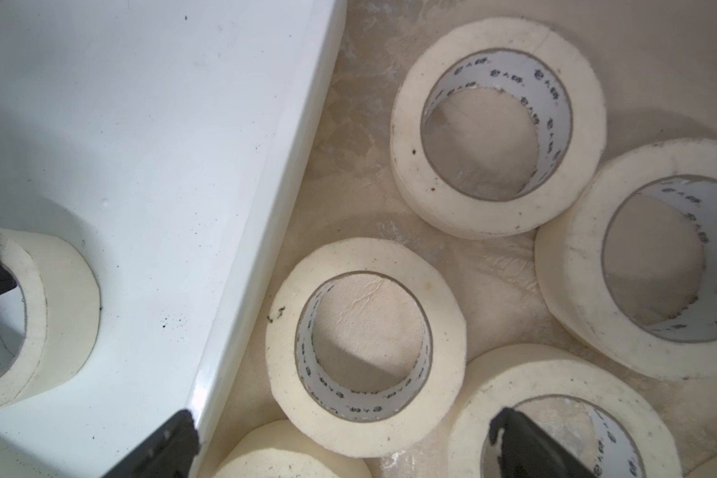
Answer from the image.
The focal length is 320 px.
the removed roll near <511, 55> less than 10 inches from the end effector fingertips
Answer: yes
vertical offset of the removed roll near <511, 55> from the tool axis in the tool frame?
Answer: 4.0 inches up
